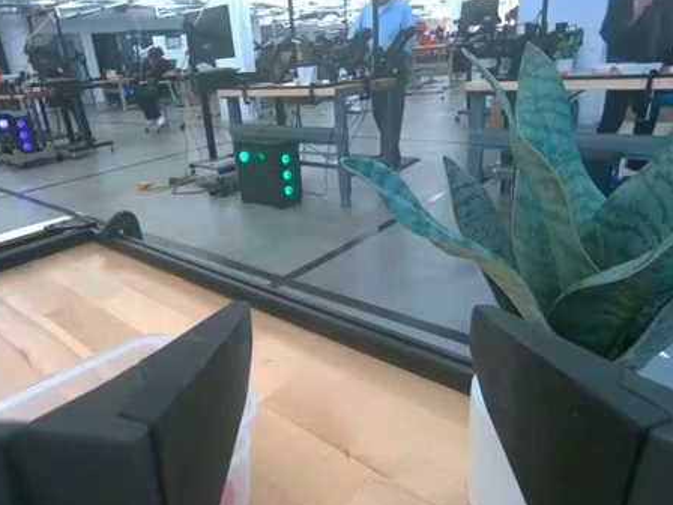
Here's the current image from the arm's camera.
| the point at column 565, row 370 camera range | 0.07 metres. |
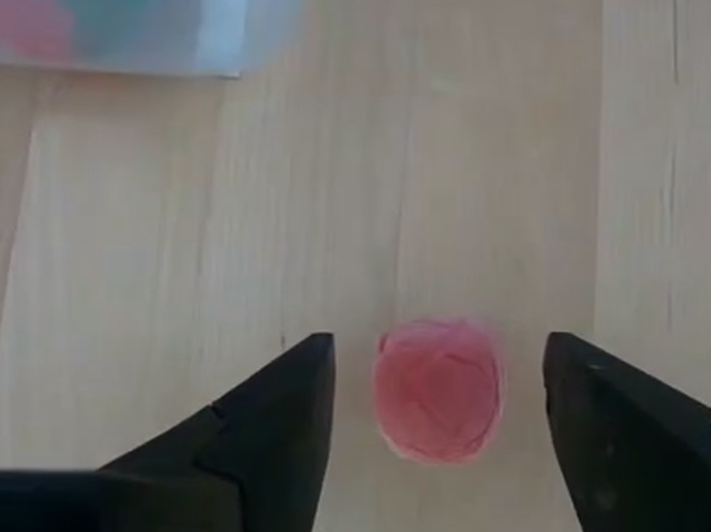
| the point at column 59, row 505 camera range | 0.04 metres. |
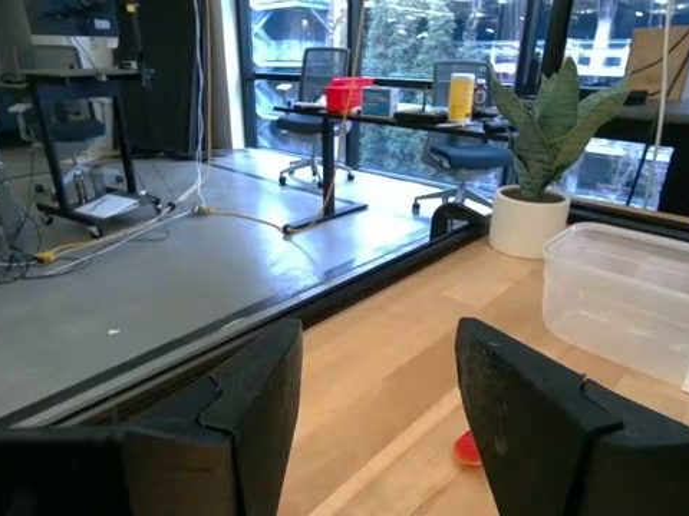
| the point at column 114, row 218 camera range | 3.25 metres. |
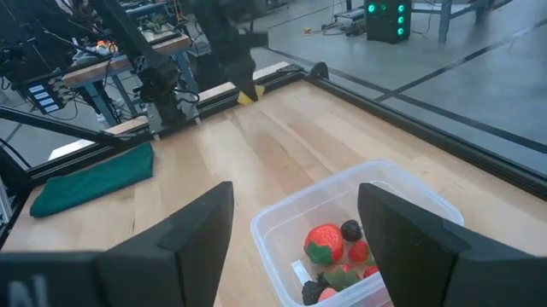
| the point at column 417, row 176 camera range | 0.40 metres. |
